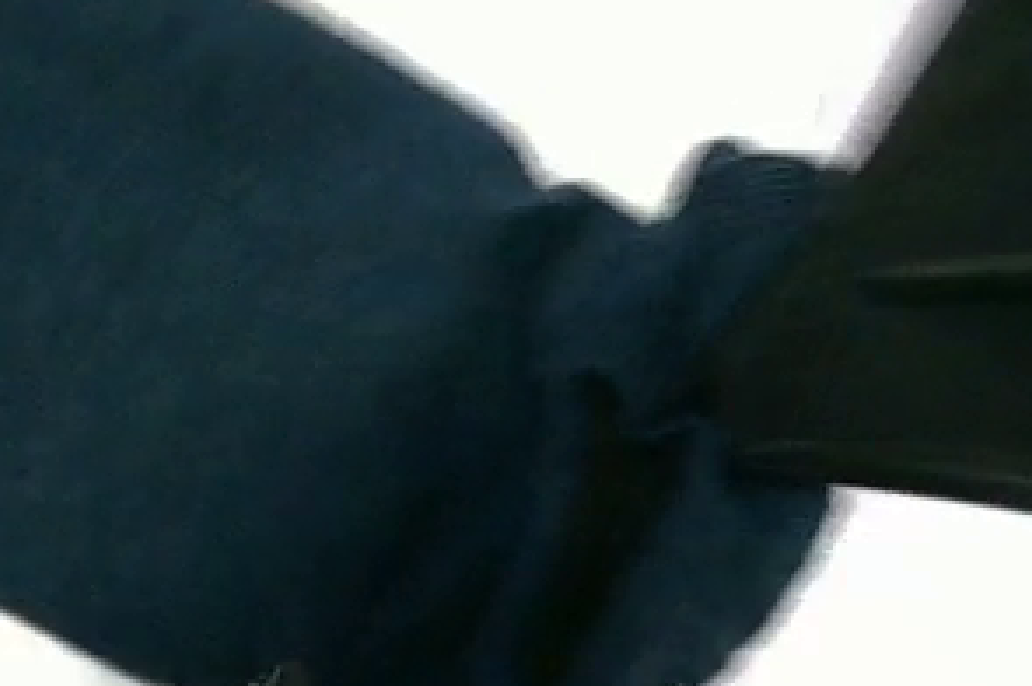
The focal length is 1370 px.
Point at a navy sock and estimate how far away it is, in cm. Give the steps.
Location: (124, 295)
Opposite edges: (157, 681), (363, 49)
Apparent size = √((363 − 157)² + (681 − 49)²) = 665 px
True size ≈ 8.4 cm
Distance = focal length × true size / apparent size = 1370 × 8.4 / 665 = 17.3 cm
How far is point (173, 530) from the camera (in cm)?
16.6
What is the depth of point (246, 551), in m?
0.17
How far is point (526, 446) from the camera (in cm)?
18.1
